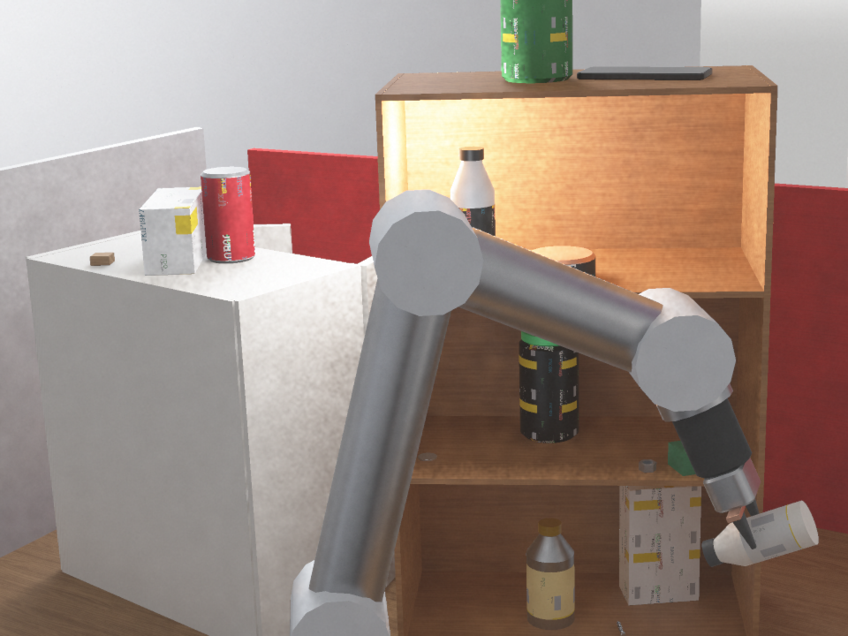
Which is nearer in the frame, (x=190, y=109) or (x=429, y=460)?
(x=429, y=460)

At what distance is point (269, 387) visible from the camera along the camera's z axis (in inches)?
68.94

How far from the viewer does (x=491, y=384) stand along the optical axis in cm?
194.1

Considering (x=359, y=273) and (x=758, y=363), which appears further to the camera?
(x=359, y=273)

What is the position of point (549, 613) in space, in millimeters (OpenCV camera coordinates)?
(166, 389, 1841)

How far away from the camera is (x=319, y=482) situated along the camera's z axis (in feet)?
6.068

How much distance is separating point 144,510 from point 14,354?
1.676ft

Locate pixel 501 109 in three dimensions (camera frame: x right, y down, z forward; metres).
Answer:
(0.102, -0.274, 1.835)

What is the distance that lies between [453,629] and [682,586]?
320 millimetres

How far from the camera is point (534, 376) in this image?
1.821 metres

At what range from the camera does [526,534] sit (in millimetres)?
1997

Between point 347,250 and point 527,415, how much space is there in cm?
74.0

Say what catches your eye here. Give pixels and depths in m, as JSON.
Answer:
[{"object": "block", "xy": [102, 259], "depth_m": 1.892}, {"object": "bottle", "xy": [767, 537], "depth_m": 1.524}]

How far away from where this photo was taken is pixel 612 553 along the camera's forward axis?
6.535 ft

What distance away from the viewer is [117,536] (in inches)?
77.45

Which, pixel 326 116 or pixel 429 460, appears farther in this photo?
pixel 326 116

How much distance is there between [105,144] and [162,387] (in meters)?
2.858

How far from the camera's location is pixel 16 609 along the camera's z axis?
197.2 cm
